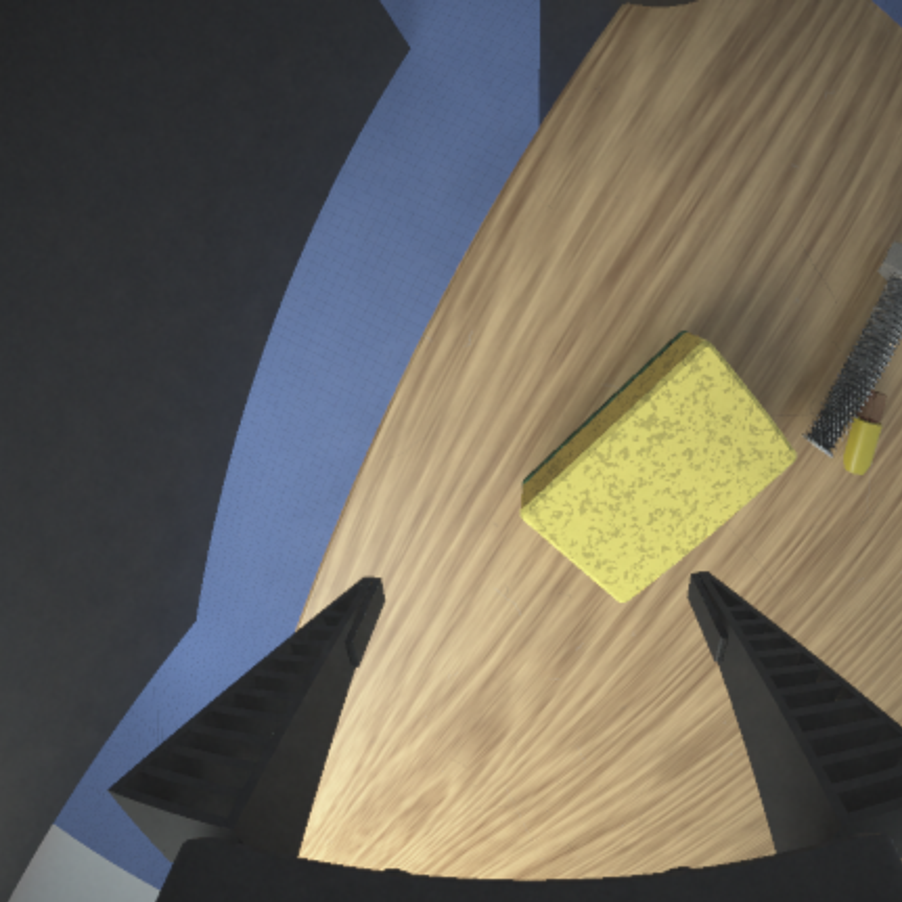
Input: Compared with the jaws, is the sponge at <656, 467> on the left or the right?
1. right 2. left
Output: 1
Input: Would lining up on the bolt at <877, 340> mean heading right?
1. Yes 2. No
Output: 1
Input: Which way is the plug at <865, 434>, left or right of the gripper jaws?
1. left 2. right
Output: 2
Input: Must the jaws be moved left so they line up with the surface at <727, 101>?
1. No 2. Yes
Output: 1
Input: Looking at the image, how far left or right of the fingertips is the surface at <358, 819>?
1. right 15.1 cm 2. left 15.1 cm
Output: 2
